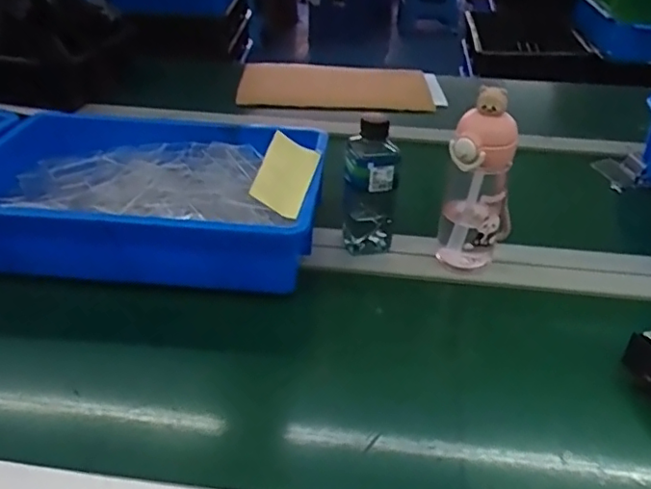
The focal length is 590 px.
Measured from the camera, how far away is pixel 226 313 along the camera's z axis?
2.340ft

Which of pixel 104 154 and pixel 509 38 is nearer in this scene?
pixel 104 154

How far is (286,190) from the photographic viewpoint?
67.1 centimetres

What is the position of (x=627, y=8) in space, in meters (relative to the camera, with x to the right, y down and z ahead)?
(0.765, -0.599, 1.504)

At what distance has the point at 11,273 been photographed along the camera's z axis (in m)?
0.74

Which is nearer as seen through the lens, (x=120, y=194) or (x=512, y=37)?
(x=120, y=194)

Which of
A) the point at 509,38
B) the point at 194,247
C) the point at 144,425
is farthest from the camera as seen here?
the point at 509,38

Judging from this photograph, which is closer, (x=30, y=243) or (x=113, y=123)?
(x=30, y=243)

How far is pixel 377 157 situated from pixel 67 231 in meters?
0.37

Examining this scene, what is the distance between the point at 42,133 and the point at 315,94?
1.851 ft

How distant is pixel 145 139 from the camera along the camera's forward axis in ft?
2.91

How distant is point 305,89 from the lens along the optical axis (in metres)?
1.23

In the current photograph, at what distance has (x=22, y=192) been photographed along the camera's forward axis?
826mm

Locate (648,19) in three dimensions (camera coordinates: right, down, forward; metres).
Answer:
(0.813, -0.566, 1.494)

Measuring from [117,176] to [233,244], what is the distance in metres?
0.26

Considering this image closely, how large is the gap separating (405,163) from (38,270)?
518 mm

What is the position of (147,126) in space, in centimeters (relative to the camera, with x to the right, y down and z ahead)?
(-26.5, -17.6, 88.6)

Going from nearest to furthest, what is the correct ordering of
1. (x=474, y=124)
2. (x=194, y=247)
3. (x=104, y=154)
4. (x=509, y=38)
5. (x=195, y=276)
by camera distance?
(x=474, y=124)
(x=194, y=247)
(x=195, y=276)
(x=104, y=154)
(x=509, y=38)

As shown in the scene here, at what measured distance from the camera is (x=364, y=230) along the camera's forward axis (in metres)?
0.71

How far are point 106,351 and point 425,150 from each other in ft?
1.75

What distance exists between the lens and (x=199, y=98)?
5.137 ft

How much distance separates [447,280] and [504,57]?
1.06 meters

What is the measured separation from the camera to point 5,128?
88.3 cm
